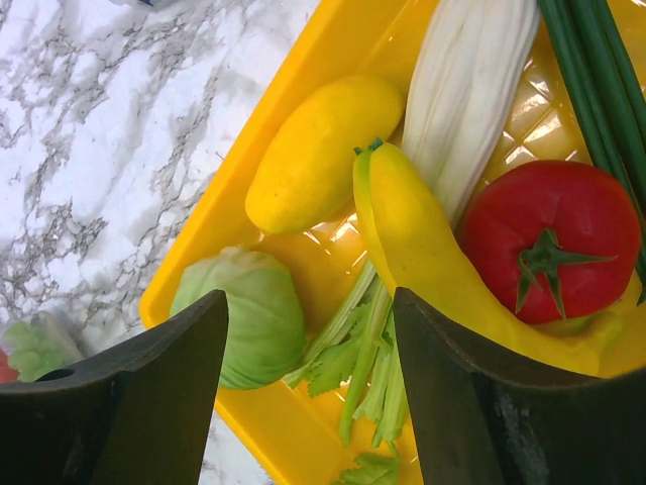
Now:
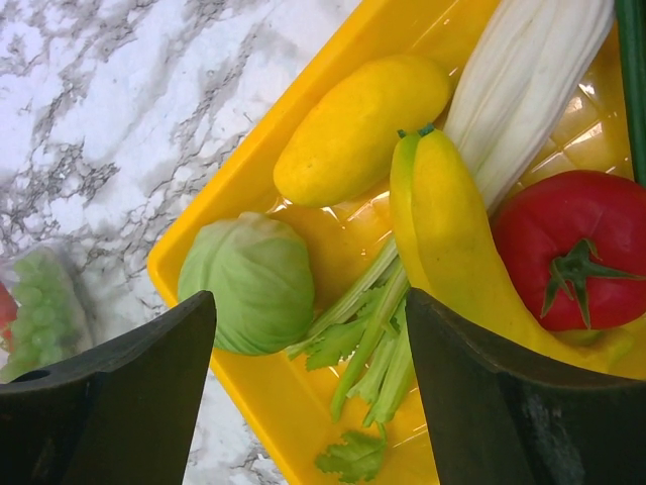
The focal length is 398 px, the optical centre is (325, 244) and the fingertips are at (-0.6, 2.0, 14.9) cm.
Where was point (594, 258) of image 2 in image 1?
[557, 246]
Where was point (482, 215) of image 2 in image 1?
[441, 219]
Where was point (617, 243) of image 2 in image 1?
[579, 228]
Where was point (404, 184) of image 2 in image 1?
[365, 199]
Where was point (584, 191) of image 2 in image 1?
[540, 181]
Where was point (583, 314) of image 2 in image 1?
[557, 304]
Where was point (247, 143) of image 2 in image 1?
[216, 181]
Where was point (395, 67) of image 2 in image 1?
[343, 88]
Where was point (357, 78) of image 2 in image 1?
[309, 104]
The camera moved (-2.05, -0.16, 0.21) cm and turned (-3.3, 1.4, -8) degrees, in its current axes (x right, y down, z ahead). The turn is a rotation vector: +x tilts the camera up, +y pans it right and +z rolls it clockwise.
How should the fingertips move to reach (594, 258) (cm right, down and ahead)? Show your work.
In image 1: (557, 246)
Lens distortion: small
Corrected for the turn = (557, 246) rotated by (3.3, -1.4, 8) degrees = (543, 254)
Shift in x = 543 - 594 = -51 px
Pixels from centre = 543 - 325 = 218 px
Depth = (focal length * move right - pixels from centre * move ahead) / shift = (398 * (-2.05) - 218 * 0.21) / (-51) = (-815.9 - 45.78) / (-51) = -861.68 / (-51) = 16.9 cm
Right of the camera ≈ 11.6 cm
Down from the camera ≈ 0.6 cm
From the fingertips = (right, down, depth) - fingertips = (11.6, 0.6, 16.9) - (-0.6, 2.0, 14.9) = (12.2, -1.4, 2.0) cm
Between the fingers? no
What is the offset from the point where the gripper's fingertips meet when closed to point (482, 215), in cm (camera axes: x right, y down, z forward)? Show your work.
In image 1: (441, 219)
Lens distortion: small
Corrected for the turn = (441, 219) rotated by (3.3, -1.4, 8) degrees = (435, 212)
Shift in x = 435 - 482 = -47 px
Pixels from centre = 435 - 325 = 110 px
Depth = (focal length * move right - pixels from centre * move ahead) / shift = (398 * (-2.05) - 110 * 0.21) / (-47) = (-815.9 - 23.1) / (-47) = -839 / (-47) = 17.9 cm
Right of the camera = (x - centre x) * depth / focal length = (482 - 325) * 17.9 / 398 = 7.1 cm
Down from the camera = (y - centre y) * depth / focal length = (215 - 244) * 17.9 / 398 = -1.3 cm
From the fingertips = (right, down, depth) - fingertips = (7.1, -1.3, 17.9) - (-0.6, 2.0, 14.9) = (7.7, -3.3, 3.0) cm
Between the fingers? no
